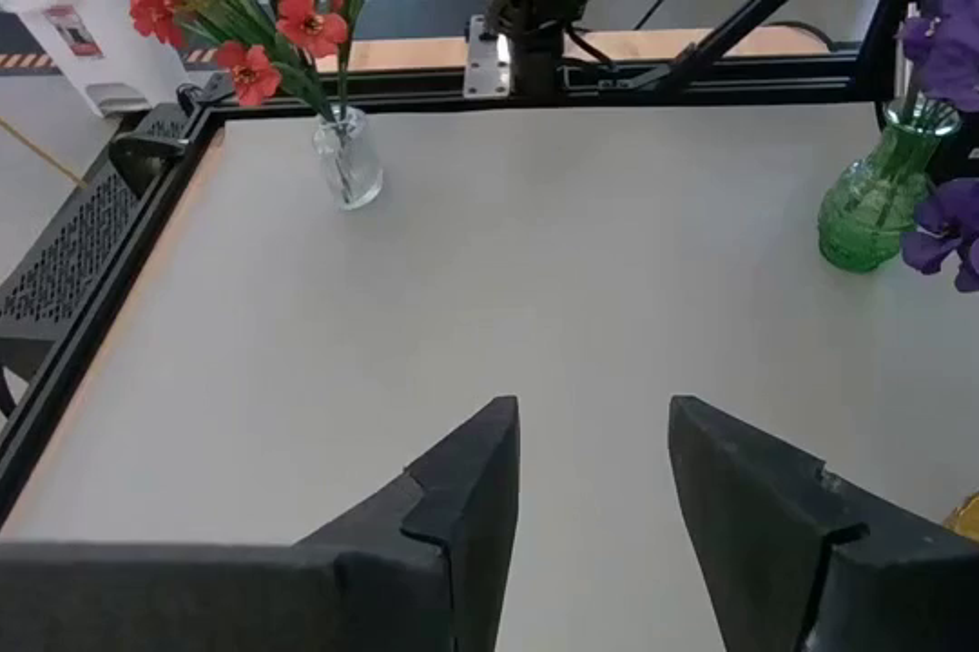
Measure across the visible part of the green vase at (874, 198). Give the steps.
Actual size ~ 12.3 cm
Endpoints: (843, 269), (908, 125)
Size in the image = sqrt((908 - 843)**2 + (269 - 125)**2) = 158 px
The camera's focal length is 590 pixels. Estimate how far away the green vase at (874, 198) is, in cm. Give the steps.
Depth = focal length * actual size / size in the image = 590 * 12.3 / 158 = 45.9 cm
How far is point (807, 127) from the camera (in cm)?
62.4
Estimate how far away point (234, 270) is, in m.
0.519
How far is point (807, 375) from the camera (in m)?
0.439
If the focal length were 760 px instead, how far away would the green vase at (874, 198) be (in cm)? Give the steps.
Depth = focal length * actual size / size in the image = 760 * 12.3 / 158 = 59.2 cm
